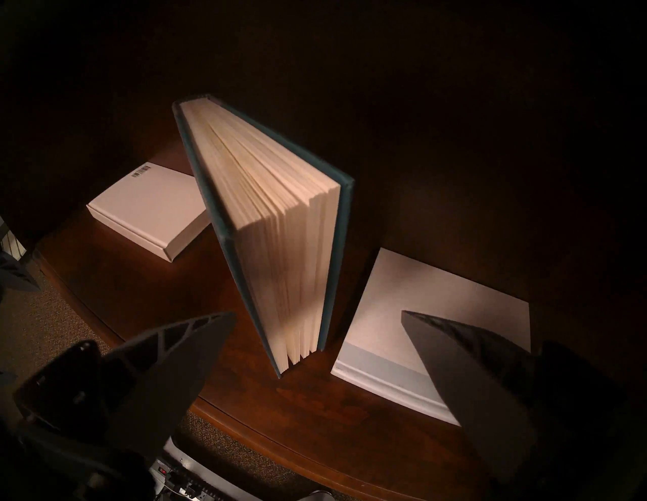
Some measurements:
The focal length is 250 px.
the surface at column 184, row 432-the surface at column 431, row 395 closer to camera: The surface at column 431, row 395
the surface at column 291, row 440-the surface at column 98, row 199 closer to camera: The surface at column 291, row 440
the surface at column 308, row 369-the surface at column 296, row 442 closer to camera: The surface at column 296, row 442
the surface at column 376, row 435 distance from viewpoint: 23.5cm
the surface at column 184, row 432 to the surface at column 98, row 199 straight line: 88.3cm
